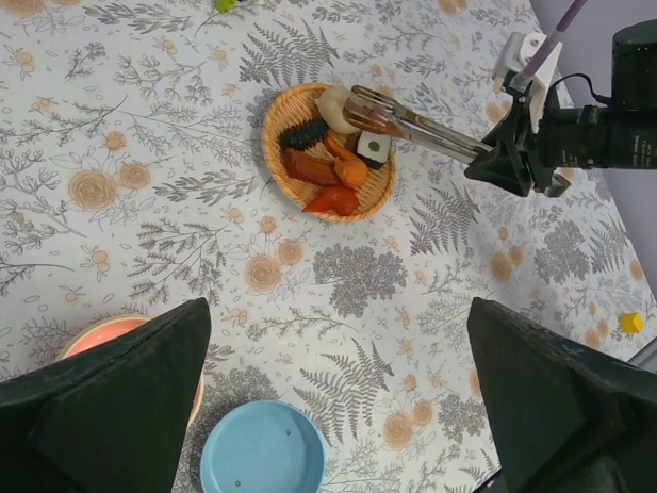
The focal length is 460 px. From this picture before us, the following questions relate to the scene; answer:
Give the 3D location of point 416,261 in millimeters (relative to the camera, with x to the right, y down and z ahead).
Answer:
(116, 20, 597)

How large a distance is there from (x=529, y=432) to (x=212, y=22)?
1.875ft

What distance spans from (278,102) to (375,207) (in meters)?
0.166

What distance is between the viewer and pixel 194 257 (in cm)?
46.7

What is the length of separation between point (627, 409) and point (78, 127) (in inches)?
19.54

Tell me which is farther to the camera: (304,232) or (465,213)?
(465,213)

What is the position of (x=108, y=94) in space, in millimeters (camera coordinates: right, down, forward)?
(-222, -154, 469)

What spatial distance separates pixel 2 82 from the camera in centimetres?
42.8

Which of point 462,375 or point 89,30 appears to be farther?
point 462,375

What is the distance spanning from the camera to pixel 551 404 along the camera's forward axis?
0.289 ft

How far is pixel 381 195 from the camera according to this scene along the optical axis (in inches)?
22.49

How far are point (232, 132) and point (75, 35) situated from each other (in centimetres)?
17.7

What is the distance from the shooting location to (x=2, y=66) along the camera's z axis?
1.415ft

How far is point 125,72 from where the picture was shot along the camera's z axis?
48.2cm

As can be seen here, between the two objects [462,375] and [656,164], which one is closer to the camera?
[656,164]

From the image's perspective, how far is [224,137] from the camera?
20.29 inches

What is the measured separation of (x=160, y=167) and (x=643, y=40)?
440 millimetres

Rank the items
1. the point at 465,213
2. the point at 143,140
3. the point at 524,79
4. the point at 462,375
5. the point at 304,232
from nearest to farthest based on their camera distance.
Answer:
the point at 524,79 < the point at 143,140 < the point at 304,232 < the point at 462,375 < the point at 465,213

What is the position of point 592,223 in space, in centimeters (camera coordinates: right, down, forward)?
(47.8, -4.2, 80.5)

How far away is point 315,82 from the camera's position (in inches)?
22.19

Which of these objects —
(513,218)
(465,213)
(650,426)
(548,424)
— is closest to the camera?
(650,426)

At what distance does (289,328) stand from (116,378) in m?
0.409

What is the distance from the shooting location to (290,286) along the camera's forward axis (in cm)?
50.6
